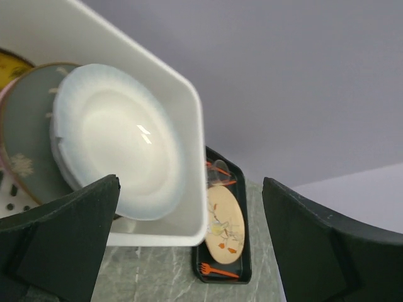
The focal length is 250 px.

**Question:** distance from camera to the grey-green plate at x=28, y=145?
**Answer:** 10.2 inches.

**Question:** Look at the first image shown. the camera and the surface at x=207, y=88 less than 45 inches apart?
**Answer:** Yes.

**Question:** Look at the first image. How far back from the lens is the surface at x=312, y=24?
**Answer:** 14.8 inches.

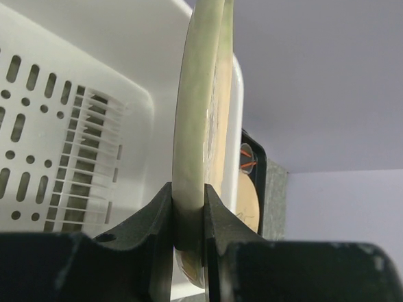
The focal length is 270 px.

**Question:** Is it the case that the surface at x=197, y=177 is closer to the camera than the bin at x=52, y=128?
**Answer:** Yes.

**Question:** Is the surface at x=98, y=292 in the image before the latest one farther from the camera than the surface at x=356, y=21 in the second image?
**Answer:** Yes.

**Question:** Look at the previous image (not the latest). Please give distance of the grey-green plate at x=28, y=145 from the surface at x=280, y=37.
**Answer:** 15.2 inches.

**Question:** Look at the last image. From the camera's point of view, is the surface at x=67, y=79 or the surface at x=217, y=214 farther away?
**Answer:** The surface at x=67, y=79.

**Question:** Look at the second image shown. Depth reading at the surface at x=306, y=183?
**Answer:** 36.2 inches.

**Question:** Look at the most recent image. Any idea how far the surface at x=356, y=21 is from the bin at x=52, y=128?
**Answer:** 14.1 inches.

